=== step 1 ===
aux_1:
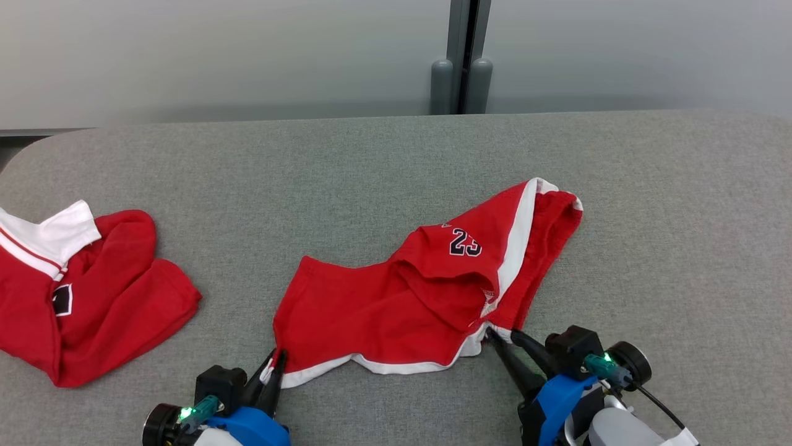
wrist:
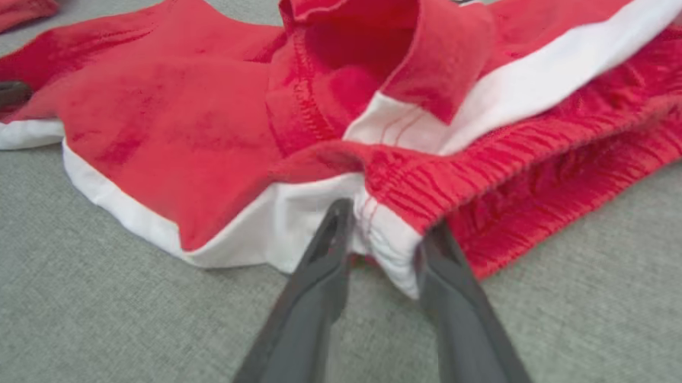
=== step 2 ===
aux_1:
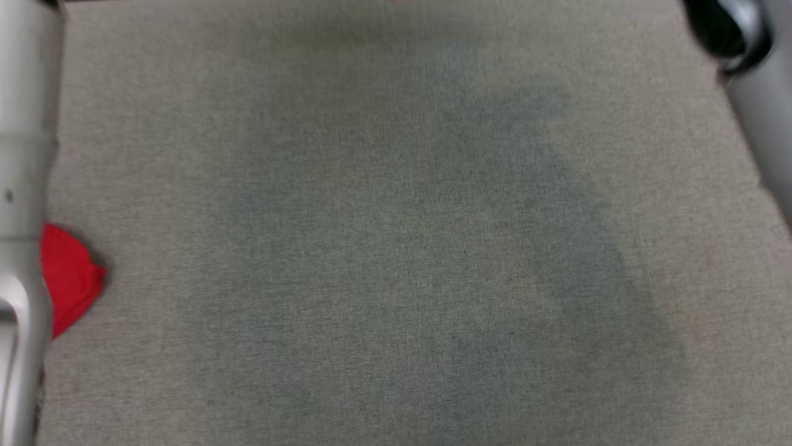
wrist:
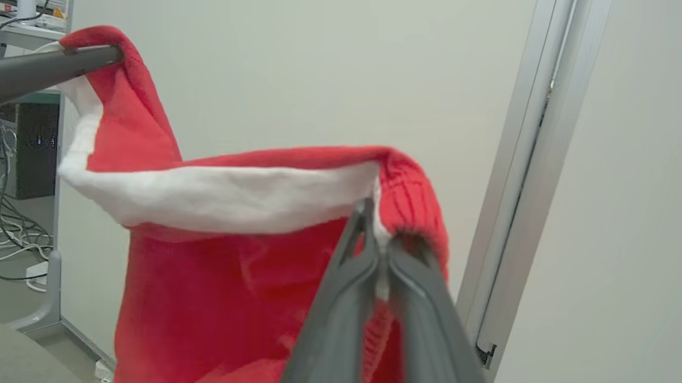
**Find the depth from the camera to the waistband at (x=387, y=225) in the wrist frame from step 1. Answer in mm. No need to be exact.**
90 millimeters.

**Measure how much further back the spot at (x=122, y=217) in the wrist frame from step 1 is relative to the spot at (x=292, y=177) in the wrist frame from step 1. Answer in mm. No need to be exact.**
44 millimeters.

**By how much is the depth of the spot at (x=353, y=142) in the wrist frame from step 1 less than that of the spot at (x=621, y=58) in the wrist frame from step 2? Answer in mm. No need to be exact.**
232 millimeters.

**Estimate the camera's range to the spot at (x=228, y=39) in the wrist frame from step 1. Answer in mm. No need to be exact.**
197 millimeters.

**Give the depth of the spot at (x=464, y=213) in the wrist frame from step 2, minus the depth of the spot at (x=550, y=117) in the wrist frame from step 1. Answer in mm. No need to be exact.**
320 millimeters.

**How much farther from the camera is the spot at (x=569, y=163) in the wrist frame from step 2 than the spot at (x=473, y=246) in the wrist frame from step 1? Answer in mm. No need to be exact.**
254 millimeters.

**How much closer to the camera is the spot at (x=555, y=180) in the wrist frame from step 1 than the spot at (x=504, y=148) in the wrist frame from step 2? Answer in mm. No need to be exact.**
276 millimeters.

